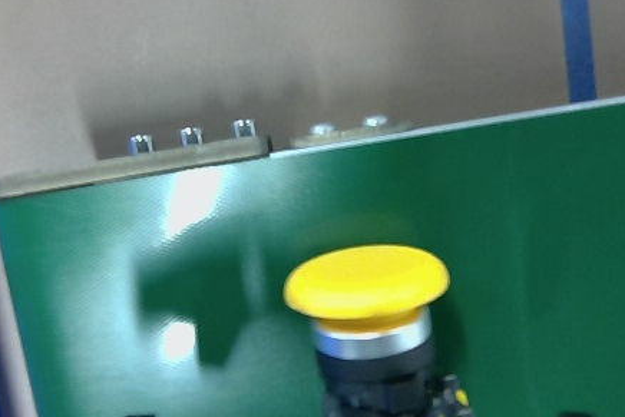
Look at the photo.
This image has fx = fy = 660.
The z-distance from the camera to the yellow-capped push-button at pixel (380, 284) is 0.167 metres.
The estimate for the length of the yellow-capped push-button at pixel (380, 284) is 0.043 metres.
